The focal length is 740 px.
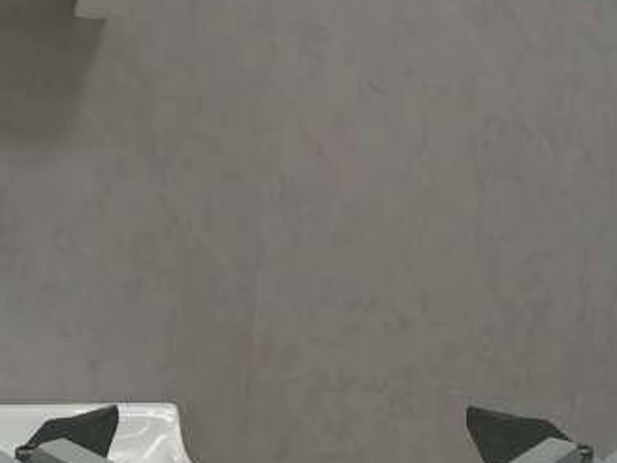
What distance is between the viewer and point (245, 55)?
2.433ft

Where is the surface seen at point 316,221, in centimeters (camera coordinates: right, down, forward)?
(0.8, -1.0, 77.6)

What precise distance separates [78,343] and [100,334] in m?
0.023

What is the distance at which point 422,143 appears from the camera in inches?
32.23

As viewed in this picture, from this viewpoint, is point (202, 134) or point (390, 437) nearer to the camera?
point (202, 134)

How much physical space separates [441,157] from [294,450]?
1.171 ft

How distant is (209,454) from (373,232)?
0.949 ft

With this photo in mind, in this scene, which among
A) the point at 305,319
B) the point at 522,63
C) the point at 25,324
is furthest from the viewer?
the point at 522,63

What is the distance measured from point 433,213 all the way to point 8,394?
0.479 m

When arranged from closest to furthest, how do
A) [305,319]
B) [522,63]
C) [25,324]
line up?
[25,324], [305,319], [522,63]

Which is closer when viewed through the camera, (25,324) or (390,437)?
(25,324)

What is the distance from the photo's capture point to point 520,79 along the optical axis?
86.3 centimetres

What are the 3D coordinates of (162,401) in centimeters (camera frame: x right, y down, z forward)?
(-14.5, 17.0, 72.2)

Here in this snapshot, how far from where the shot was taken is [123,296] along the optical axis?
27.73 inches

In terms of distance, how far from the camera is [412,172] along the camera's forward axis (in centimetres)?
81.6

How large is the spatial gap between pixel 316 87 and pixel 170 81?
154 millimetres

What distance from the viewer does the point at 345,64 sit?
0.783 metres

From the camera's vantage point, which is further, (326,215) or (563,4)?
(563,4)

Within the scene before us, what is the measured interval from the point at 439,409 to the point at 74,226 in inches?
17.66

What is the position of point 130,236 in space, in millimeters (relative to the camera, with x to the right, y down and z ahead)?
(-172, 5, 705)

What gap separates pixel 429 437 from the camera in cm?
83.5

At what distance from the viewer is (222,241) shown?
739 millimetres

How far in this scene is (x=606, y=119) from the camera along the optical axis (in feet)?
2.986
